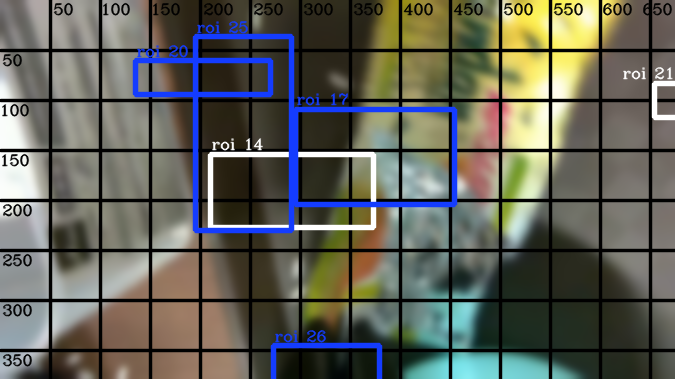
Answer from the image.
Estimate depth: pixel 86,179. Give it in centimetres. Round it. about 9 centimetres
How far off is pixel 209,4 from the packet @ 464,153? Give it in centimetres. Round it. about 9 centimetres
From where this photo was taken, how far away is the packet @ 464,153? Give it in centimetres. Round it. about 10 centimetres
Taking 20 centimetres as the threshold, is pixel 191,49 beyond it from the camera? nope
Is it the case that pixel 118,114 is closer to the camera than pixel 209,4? yep
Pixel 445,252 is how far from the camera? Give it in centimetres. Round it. about 10 centimetres
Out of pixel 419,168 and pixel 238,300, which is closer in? pixel 419,168
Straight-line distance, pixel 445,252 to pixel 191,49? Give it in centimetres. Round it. about 10 centimetres
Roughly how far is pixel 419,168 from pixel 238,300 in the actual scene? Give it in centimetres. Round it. about 8 centimetres
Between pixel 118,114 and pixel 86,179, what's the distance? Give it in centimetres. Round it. about 2 centimetres
